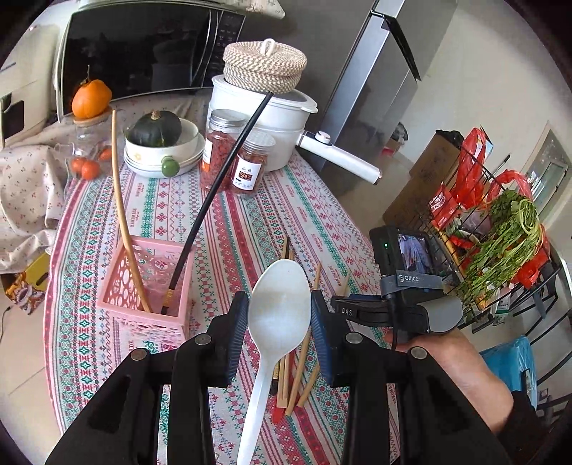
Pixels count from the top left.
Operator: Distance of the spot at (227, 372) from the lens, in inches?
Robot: 2.7in.
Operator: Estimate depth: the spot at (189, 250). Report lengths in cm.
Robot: 18.3cm.
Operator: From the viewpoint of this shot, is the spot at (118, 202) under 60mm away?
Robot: No.
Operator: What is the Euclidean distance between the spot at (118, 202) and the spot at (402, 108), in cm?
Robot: 135.4cm.
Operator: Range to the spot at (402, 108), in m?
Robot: 0.935m.
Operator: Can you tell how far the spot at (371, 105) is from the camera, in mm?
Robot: 587mm.
